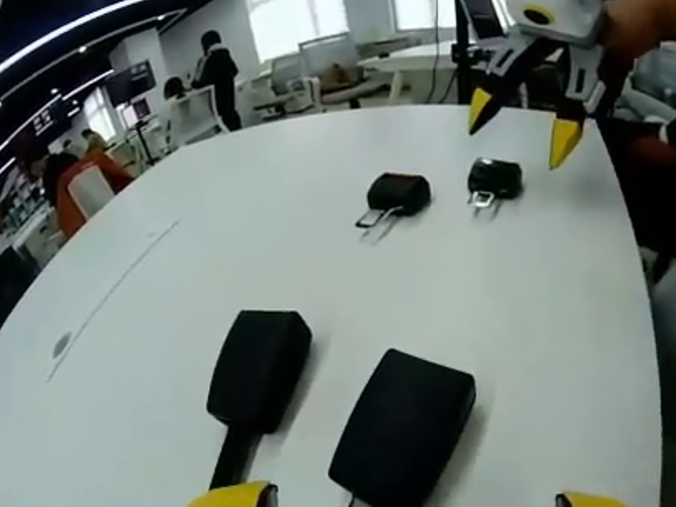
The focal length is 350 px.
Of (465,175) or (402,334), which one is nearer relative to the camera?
(402,334)

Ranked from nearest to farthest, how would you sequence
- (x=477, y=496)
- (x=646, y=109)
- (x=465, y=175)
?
(x=477, y=496), (x=465, y=175), (x=646, y=109)

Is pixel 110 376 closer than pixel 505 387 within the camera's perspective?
No

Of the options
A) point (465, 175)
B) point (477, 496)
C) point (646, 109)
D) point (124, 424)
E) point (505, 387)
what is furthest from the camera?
point (646, 109)

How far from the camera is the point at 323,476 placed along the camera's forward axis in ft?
0.51

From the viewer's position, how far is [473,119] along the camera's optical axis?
303 millimetres

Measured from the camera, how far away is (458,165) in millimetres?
393

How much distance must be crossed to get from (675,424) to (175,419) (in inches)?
13.00

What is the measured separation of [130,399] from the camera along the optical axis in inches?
9.21

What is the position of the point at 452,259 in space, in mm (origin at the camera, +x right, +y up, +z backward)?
(87, -3, -262)

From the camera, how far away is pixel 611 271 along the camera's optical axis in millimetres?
210

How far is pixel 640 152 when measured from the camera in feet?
2.07

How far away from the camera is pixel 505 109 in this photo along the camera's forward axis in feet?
1.90

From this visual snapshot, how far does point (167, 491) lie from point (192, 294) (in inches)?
7.32

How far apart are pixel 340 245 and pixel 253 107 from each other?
3.82 metres

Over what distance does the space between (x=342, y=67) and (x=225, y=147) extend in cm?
212.9

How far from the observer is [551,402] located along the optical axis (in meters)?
0.15

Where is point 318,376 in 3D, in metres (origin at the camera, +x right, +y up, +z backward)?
(-0.013, -0.074, -0.207)

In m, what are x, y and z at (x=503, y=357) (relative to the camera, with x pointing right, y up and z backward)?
(0.096, -0.059, -0.182)

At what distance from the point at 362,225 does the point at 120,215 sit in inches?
22.67

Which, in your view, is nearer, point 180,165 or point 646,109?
point 180,165

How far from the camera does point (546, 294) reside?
0.21 meters

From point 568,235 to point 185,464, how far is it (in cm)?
33.8
